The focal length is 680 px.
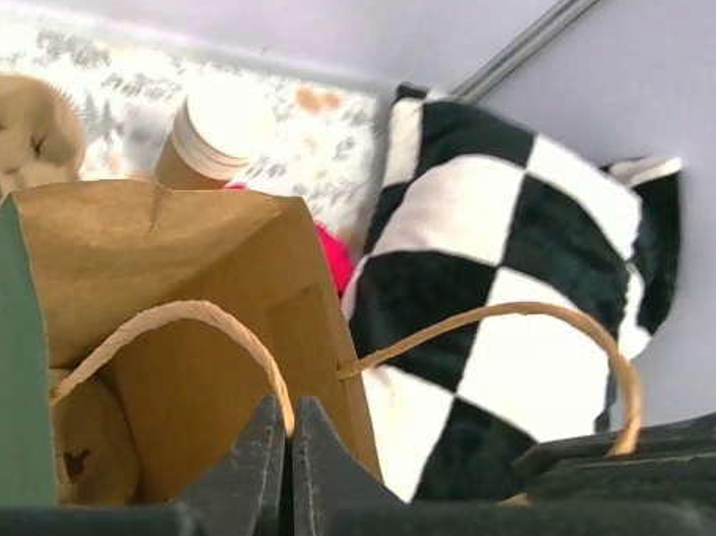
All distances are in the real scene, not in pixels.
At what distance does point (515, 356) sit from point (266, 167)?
373 millimetres

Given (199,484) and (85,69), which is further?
(85,69)

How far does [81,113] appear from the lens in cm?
69.3

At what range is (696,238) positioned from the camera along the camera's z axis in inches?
33.61

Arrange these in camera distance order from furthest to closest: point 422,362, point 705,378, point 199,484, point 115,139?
point 705,378 > point 115,139 > point 422,362 > point 199,484

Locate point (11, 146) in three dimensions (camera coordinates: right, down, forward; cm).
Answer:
(-31.4, -11.0, 59.6)

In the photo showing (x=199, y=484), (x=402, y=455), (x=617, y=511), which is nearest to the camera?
(x=617, y=511)

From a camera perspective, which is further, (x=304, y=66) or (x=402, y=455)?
(x=304, y=66)

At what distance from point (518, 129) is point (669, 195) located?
20.5 centimetres

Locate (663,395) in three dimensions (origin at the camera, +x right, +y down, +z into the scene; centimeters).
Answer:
(38.7, 16.3, 88.0)

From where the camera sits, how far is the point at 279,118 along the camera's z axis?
0.860m

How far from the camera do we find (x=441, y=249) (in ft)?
2.311

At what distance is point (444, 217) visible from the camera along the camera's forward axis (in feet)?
2.403

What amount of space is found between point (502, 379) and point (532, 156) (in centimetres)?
30.7

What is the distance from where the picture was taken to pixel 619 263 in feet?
2.488

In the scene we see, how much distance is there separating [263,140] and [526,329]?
305 millimetres

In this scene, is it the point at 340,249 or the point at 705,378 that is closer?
the point at 340,249

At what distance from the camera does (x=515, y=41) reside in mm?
1027

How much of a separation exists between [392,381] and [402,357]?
0.091ft

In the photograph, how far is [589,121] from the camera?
3.165ft

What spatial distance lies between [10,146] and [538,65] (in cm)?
74.2

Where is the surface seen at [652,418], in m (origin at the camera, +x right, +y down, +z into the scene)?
(0.379, 0.197, 0.893)

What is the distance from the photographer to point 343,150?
90.8cm
